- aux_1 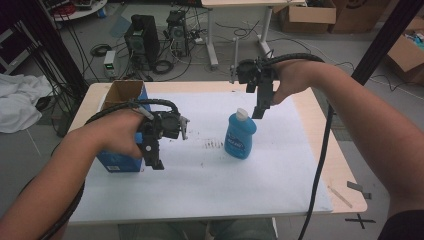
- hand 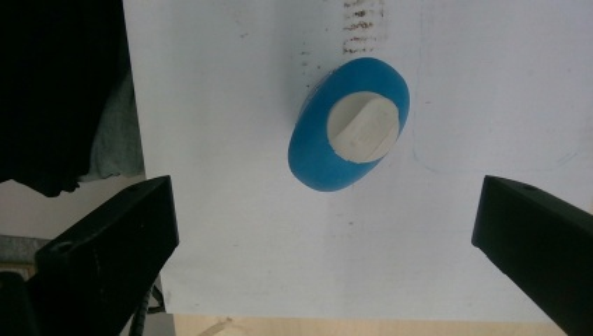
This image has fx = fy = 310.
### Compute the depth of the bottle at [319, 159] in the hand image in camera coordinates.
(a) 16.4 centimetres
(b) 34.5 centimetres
a

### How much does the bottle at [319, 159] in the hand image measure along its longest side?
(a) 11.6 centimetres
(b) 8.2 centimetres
b

